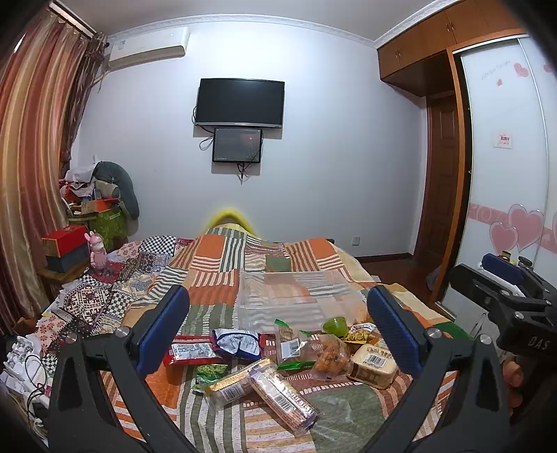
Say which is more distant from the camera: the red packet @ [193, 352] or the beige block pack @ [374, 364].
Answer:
the red packet
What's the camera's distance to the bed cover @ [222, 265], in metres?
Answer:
0.834m
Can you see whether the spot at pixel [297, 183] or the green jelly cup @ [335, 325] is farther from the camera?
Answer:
the spot at pixel [297, 183]
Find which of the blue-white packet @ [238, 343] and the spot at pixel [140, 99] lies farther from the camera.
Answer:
the spot at pixel [140, 99]
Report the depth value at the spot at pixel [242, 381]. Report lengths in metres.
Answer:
0.249m
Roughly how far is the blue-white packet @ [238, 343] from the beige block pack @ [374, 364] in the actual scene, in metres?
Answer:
0.230m
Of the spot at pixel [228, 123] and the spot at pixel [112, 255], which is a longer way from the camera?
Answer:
the spot at pixel [228, 123]
